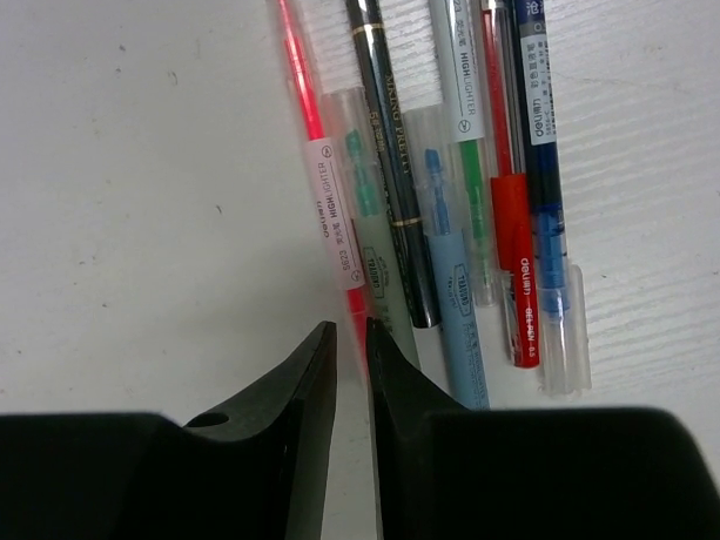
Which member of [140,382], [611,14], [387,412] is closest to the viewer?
[387,412]

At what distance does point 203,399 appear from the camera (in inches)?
7.07

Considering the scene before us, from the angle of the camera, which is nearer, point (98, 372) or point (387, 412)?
point (387, 412)

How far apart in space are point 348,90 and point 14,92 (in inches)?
4.50

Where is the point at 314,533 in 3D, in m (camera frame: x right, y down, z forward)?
(-0.009, 0.054, 0.094)

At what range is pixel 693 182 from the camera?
0.14 meters

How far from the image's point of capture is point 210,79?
0.15 metres

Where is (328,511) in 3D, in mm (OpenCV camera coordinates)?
(-13, 98, 187)

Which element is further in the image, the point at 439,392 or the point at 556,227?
the point at 556,227

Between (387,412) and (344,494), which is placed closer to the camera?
(387,412)

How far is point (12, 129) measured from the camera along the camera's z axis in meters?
0.16

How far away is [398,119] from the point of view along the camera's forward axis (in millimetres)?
140

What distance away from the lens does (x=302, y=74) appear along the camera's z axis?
142mm

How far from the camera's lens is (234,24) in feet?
0.47

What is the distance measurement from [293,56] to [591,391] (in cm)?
15.0

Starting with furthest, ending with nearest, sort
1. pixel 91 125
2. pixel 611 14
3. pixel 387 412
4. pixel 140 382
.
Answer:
1. pixel 140 382
2. pixel 91 125
3. pixel 611 14
4. pixel 387 412

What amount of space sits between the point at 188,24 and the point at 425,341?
0.13 metres

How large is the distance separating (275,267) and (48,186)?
86 millimetres

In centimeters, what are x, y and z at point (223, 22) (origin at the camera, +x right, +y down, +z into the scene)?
(-4.2, -7.7, 14.4)

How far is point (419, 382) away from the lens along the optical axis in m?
0.09

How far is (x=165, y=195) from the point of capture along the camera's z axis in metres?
0.16

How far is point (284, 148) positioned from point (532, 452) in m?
0.14

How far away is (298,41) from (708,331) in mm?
162
